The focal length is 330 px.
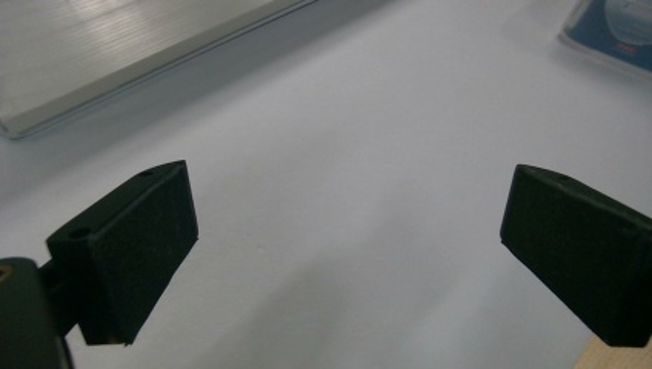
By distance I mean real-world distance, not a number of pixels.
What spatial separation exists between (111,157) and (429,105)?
0.191 m

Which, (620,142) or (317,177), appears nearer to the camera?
(317,177)

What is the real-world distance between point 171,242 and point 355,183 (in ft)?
0.363

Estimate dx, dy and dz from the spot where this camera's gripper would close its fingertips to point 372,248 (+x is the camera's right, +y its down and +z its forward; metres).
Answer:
(0.012, 0.028, 0.046)

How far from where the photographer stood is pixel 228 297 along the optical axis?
143 millimetres

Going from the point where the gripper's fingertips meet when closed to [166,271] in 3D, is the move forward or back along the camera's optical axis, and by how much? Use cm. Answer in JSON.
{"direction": "back", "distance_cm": 3.2}

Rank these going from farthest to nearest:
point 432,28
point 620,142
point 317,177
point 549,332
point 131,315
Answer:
1. point 432,28
2. point 620,142
3. point 317,177
4. point 549,332
5. point 131,315

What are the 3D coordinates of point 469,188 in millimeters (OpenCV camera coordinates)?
(77, 2, 178)

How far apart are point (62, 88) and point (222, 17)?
11.0 cm

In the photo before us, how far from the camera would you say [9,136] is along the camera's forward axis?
0.601 feet

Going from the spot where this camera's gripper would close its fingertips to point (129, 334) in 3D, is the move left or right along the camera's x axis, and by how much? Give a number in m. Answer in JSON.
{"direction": "left", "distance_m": 0.049}

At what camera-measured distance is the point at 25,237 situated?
6.12 inches

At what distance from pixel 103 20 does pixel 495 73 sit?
278 millimetres

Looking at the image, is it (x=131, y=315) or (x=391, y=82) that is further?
(x=391, y=82)

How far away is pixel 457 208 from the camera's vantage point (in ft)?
0.561

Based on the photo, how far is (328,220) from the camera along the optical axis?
165 mm

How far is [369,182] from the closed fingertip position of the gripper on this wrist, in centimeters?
6.9

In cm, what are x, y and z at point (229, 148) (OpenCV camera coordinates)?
(-5.4, -2.1, 18.9)

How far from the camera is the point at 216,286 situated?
0.476 ft

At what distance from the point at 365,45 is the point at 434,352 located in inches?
8.07

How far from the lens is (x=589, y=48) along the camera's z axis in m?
0.252

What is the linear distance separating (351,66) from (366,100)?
0.034 metres

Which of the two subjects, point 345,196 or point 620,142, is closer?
point 345,196

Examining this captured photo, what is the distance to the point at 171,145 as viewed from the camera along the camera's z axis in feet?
0.619

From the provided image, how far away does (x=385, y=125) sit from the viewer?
20.2cm

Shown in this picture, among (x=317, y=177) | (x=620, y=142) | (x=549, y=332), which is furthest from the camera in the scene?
(x=620, y=142)

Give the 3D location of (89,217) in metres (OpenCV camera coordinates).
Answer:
(-0.047, 0.007, 0.066)
